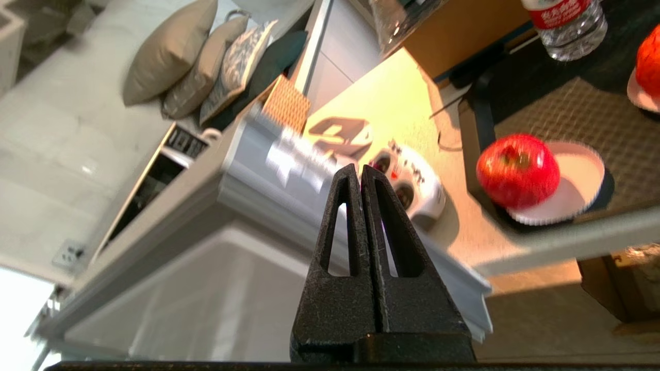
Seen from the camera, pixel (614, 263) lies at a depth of 91 centimetres.
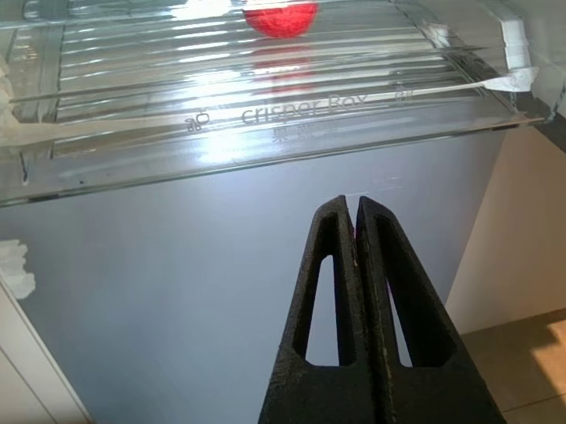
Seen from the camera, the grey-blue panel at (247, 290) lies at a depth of 70 centimetres.
